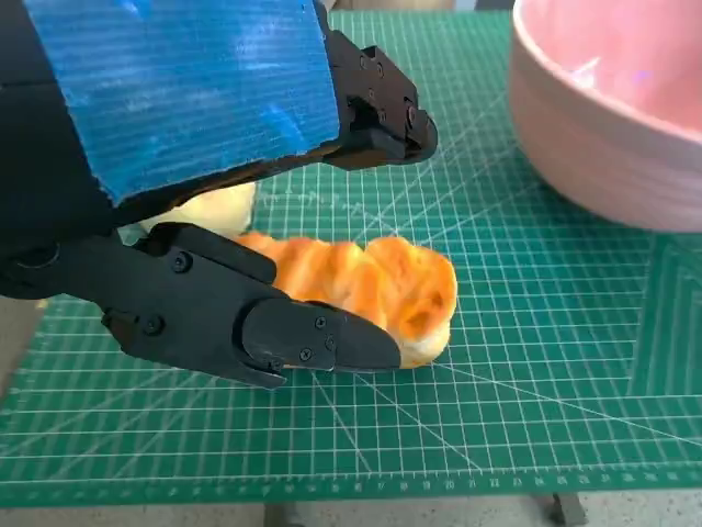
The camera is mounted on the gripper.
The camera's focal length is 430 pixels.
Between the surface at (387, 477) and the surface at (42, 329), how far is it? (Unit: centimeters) 18.3 cm
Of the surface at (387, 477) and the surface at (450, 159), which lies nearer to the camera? the surface at (387, 477)
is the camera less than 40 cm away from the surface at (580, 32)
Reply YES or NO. YES
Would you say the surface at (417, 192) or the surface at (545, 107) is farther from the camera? the surface at (417, 192)
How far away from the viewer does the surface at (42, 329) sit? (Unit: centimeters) 21.4 cm
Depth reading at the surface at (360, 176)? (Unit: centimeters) 28.4 cm
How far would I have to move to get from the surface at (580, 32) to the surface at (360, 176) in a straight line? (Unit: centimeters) 17.6 cm
